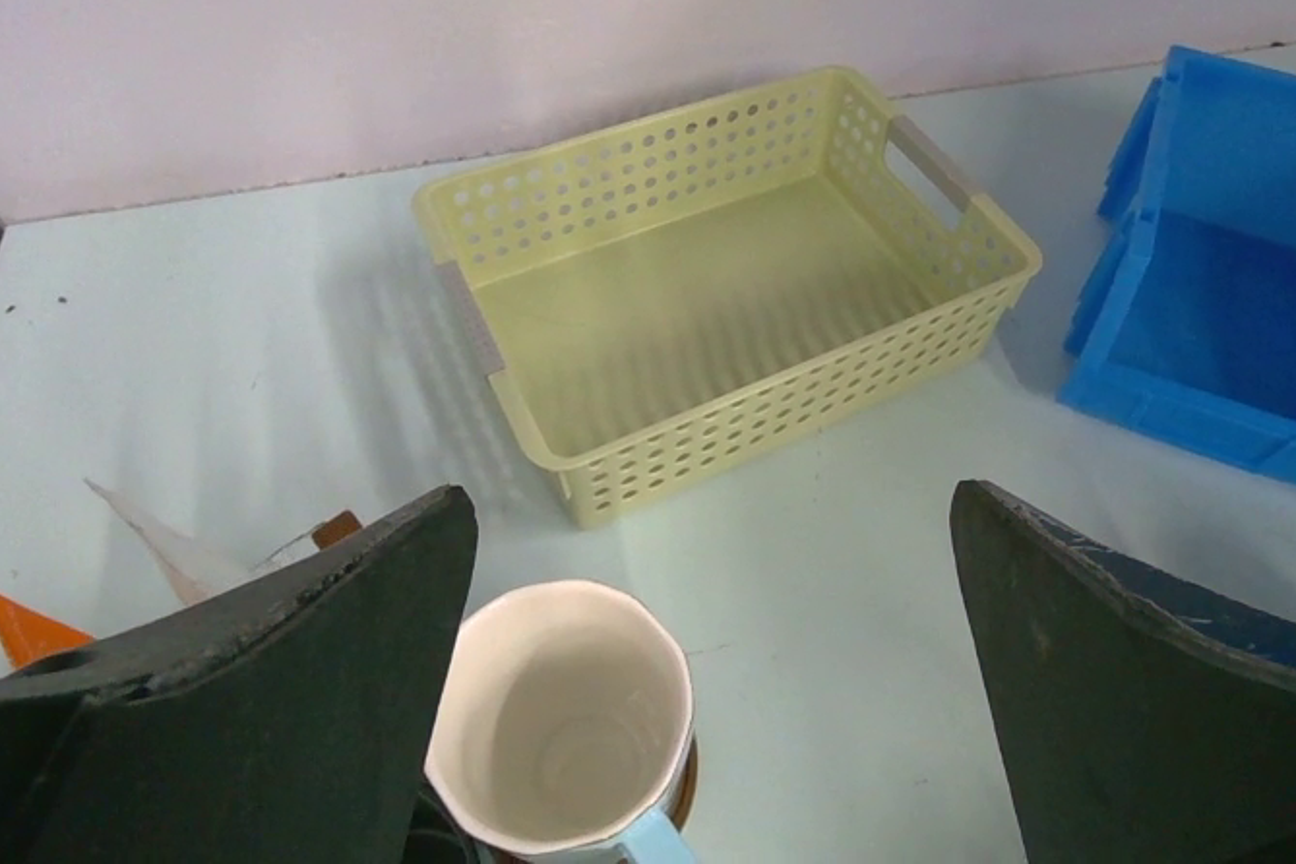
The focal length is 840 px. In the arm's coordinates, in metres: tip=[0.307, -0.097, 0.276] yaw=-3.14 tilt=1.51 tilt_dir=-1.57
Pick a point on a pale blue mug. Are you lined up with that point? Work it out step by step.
Pale blue mug: at (560, 739)
Going straight down, the gripper lands at: (702, 810)
Gap right in the image ≈ -0.059 m
Gap up in the image ≈ 0.020 m
Image right, in the arm's axes = (cos(yaw), sin(yaw)) = (cos(-3.14), sin(-3.14)) = (-1.000, -0.002)
Image up, in the arm's axes = (-sin(yaw), cos(yaw)) = (0.002, -1.000)
Move = gap right × image right + gap up × image up = -0.059 × (-1.000, -0.002) + 0.020 × (0.002, -1.000) = (0.059, -0.020) m
Goal = tip + move = (0.307, -0.097) + (0.059, -0.020) = (0.366, -0.117) m
Length of the move = √(0.059² + (-0.020)²) = 0.062 m
Lined up (within 0.02 m)? 0.062 ≥ 0.02, so no
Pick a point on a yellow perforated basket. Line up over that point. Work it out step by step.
Yellow perforated basket: at (723, 285)
Going straight down, the gripper lands at: (702, 810)
Gap right in the image ≈ 0.009 m
Gap up in the image ≈ 0.312 m
Image right, in the arm's axes = (cos(yaw), sin(yaw)) = (cos(-3.14), sin(-3.14)) = (-1.000, -0.002)
Image up, in the arm's axes = (-sin(yaw), cos(yaw)) = (0.002, -1.000)
Move = gap right × image right + gap up × image up = 0.009 × (-1.000, -0.002) + 0.312 × (0.002, -1.000) = (-0.008, -0.312) m
Goal = tip + move = (0.307, -0.097) + (-0.008, -0.312) = (0.299, -0.409) m
Length of the move = √((-0.008)² + (-0.312)²) = 0.312 m
Already lined up (within 0.02 m)? 0.312 ≥ 0.02, so no
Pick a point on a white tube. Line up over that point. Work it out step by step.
White tube: at (165, 533)
Going straight down, the gripper lands at: (702, 810)
Gap right in the image ≈ -0.178 m
Gap up in the image ≈ 0.052 m
Image right, in the arm's axes = (cos(yaw), sin(yaw)) = (cos(-3.14), sin(-3.14)) = (-1.000, -0.002)
Image up, in the arm's axes = (-sin(yaw), cos(yaw)) = (0.002, -1.000)
Move = gap right × image right + gap up × image up = -0.178 × (-1.000, -0.002) + 0.052 × (0.002, -1.000) = (0.178, -0.052) m
Goal = tip + move = (0.307, -0.097) + (0.178, -0.052) = (0.485, -0.149) m
Length of the move = √(0.178² + (-0.052)²) = 0.185 m
Already lined up (within 0.02 m)? 0.185 ≥ 0.02, so no
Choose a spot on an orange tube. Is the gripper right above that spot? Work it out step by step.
Orange tube: at (18, 624)
Going straight down, the gripper lands at: (702, 810)
Gap right in the image ≈ -0.206 m
Gap up in the image ≈ 0.019 m
Image right, in the arm's axes = (cos(yaw), sin(yaw)) = (cos(-3.14), sin(-3.14)) = (-1.000, -0.002)
Image up, in the arm's axes = (-sin(yaw), cos(yaw)) = (0.002, -1.000)
Move = gap right × image right + gap up × image up = -0.206 × (-1.000, -0.002) + 0.019 × (0.002, -1.000) = (0.206, -0.019) m
Goal = tip + move = (0.307, -0.097) + (0.206, -0.019) = (0.513, -0.116) m
Length of the move = √(0.206² + (-0.019)²) = 0.207 m
Lined up (within 0.02 m)? 0.207 ≥ 0.02, so no
